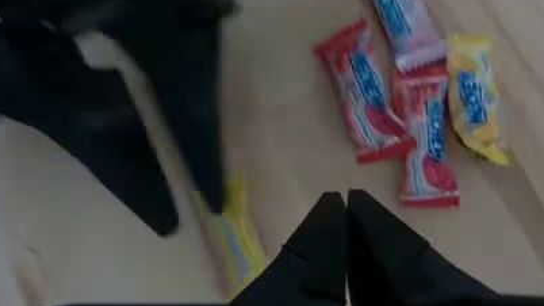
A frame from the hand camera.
Operator: To reach the red candy at (384, 140), does the yellow candy at (474, 95) need to go left or right, judging by the image?
Robot: Left
Operator: Given a 5 centimeters finger opening, is the yellow candy at (474, 95) too wide?
Robot: No
